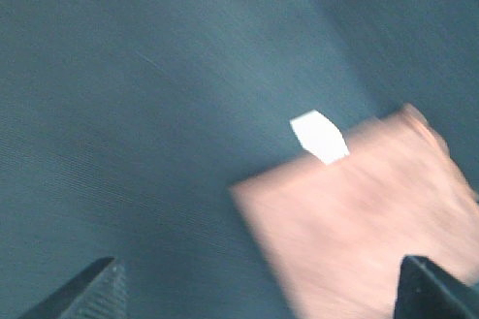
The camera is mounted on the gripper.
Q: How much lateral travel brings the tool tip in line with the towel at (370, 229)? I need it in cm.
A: For the towel at (370, 229): 10.1 centimetres right.
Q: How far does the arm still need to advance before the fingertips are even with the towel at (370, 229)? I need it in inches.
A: About 10.9 inches.
